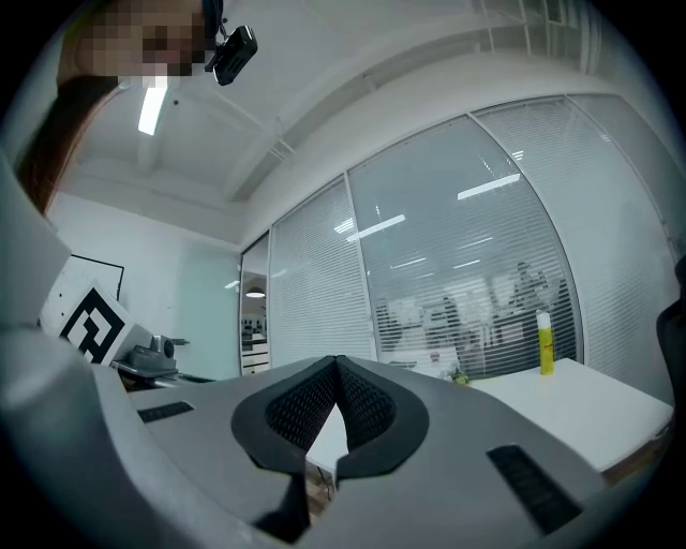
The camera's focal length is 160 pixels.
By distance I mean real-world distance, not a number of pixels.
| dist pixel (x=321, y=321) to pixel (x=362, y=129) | 6 feet |
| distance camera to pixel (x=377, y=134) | 4 feet |
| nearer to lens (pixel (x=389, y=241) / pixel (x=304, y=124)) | pixel (x=389, y=241) |
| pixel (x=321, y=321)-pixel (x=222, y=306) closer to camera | pixel (x=321, y=321) |
